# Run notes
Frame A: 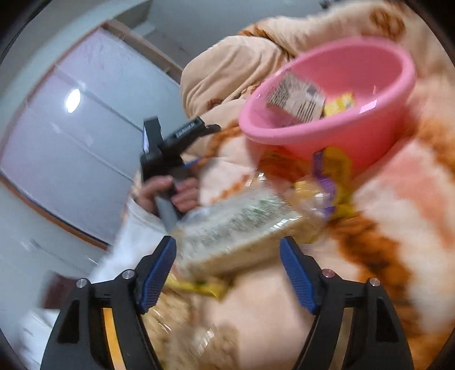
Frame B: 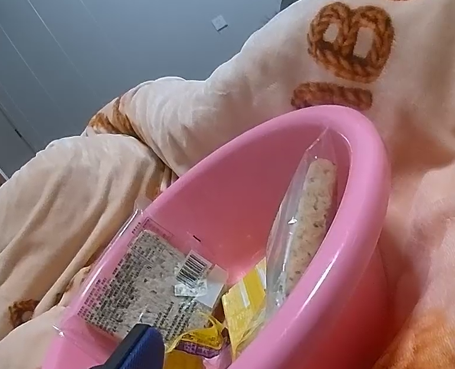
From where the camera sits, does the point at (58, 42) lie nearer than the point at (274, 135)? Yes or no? No.
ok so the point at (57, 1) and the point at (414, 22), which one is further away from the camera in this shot The point at (57, 1).
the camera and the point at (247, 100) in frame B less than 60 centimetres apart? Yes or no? Yes.
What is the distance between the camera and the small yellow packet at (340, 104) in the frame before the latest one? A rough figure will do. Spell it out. Twenty-two centimetres.
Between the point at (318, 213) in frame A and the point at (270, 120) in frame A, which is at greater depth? The point at (270, 120) in frame A.
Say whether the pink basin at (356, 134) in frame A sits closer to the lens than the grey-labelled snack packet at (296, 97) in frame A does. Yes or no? Yes.
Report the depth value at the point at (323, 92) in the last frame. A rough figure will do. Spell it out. Twenty-four centimetres.
